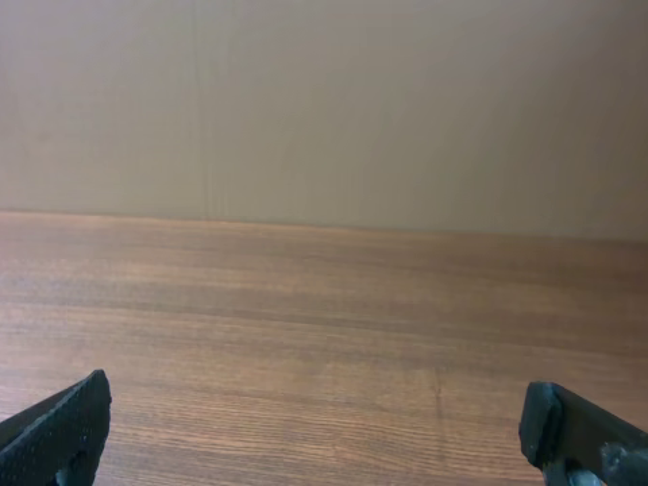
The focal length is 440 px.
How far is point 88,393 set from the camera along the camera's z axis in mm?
86

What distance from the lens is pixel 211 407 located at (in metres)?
0.331

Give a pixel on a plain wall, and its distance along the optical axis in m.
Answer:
[327, 110], 0.565 m

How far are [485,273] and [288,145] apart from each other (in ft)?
0.988

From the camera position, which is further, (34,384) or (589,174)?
(589,174)

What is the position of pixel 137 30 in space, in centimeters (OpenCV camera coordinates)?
(-23.3, -26.6, 54.1)

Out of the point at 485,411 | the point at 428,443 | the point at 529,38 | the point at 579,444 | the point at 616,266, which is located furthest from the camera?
the point at 616,266

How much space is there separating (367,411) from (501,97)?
0.414 m

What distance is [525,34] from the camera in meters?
0.504

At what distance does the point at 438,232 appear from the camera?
0.617 meters

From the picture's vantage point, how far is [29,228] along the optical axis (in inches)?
23.99

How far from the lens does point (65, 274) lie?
1.634 feet

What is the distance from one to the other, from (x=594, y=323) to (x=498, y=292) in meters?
0.094

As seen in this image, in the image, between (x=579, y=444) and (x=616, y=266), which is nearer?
(x=579, y=444)

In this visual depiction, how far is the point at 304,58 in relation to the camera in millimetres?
539

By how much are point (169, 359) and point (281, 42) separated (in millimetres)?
389

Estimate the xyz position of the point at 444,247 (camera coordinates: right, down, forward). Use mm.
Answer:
(159, 6, 579)

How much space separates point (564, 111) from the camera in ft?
1.765
